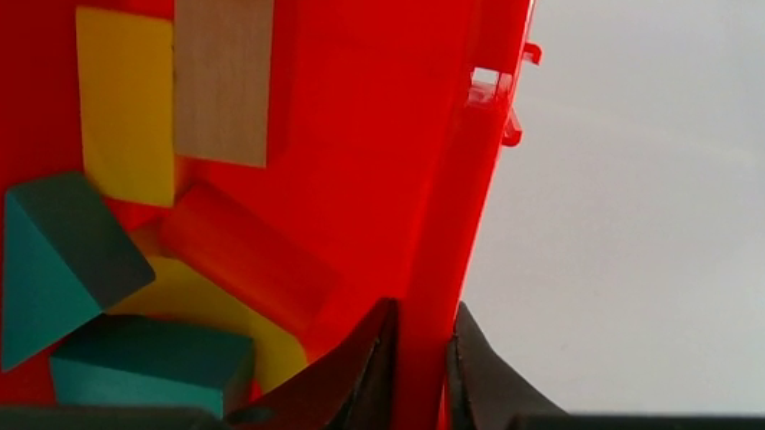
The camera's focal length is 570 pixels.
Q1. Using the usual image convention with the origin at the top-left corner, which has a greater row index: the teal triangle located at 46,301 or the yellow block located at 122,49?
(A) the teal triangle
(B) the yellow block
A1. (A) the teal triangle

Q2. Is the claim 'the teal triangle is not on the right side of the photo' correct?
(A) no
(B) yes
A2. (B) yes

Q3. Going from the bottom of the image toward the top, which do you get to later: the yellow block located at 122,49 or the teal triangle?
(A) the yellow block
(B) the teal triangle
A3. (A) the yellow block

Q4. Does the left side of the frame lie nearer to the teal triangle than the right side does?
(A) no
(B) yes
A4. (B) yes

